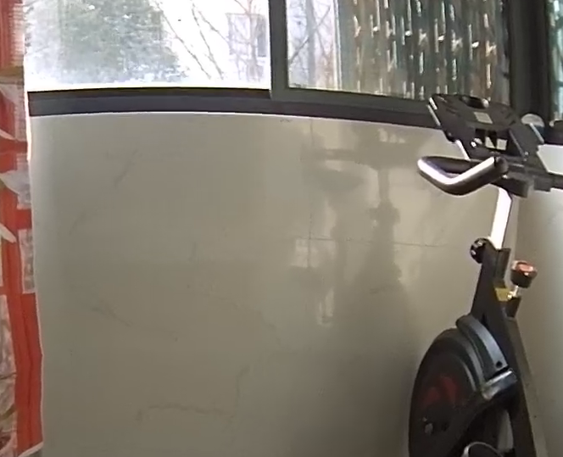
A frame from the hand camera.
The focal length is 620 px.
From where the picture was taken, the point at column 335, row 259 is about 1.64 m away.
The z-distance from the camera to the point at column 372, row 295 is 1.67 m.
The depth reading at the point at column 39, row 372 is 1.36 m.
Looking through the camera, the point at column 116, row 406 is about 1.54 m away.
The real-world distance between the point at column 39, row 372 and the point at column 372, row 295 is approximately 0.87 m.
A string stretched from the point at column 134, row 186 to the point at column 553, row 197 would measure 1.04 m.
